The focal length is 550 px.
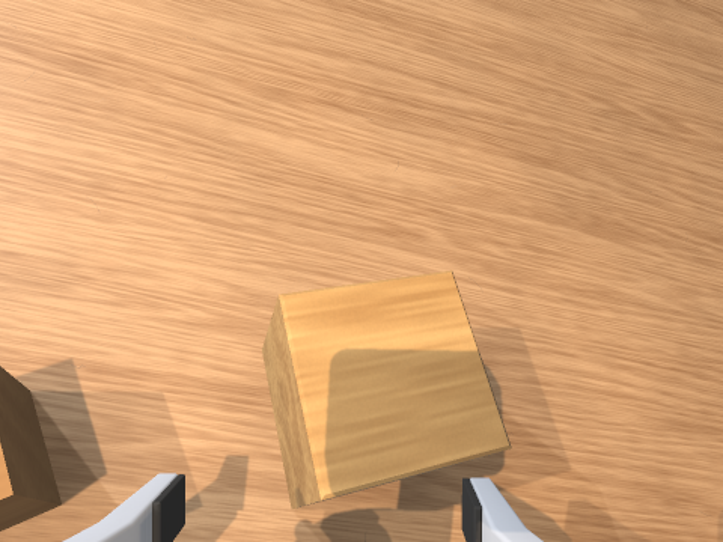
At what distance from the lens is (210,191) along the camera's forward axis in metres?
0.226

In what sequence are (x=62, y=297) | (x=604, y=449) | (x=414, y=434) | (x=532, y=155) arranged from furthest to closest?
(x=532, y=155), (x=604, y=449), (x=62, y=297), (x=414, y=434)

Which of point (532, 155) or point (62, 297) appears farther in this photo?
point (532, 155)

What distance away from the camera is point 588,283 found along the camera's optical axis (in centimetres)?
25.5

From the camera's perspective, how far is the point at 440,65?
0.957 ft

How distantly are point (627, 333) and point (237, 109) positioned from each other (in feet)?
0.664

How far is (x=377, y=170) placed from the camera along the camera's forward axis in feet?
0.826

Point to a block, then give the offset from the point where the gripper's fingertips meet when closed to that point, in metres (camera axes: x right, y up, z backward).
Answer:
(377,386), offset (0.013, 0.021, -0.025)

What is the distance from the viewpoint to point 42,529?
6.50 inches

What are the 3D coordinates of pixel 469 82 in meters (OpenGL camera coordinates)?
(0.057, 0.100, -0.292)

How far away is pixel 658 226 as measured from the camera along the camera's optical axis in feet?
0.925

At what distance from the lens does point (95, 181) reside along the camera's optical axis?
216 mm

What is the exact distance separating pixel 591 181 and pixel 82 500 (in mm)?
261

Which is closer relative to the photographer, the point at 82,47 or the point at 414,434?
the point at 414,434

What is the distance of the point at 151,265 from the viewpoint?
0.207m

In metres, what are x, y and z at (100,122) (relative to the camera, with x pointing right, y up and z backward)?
(-0.106, 0.060, -0.227)

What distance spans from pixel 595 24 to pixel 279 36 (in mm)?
203

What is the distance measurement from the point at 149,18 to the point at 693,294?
29.0cm
